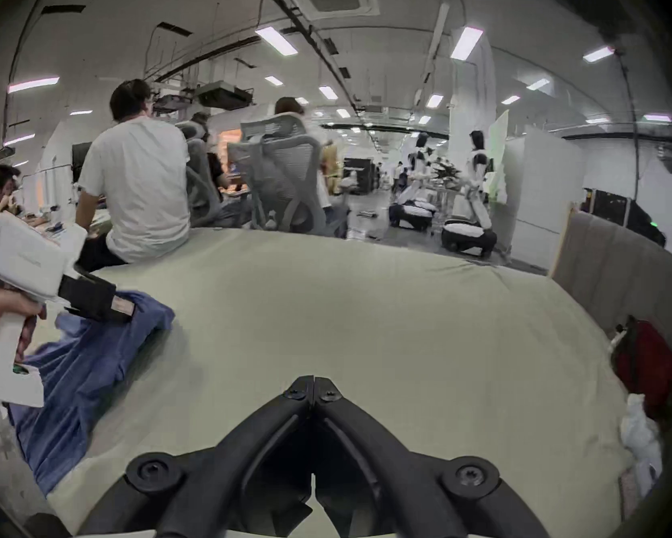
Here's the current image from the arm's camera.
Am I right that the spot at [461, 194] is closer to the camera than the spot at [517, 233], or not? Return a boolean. false
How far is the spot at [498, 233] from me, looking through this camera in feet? roughly 9.2 ft
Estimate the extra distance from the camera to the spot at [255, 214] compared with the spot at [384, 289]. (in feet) roughly 2.0 ft
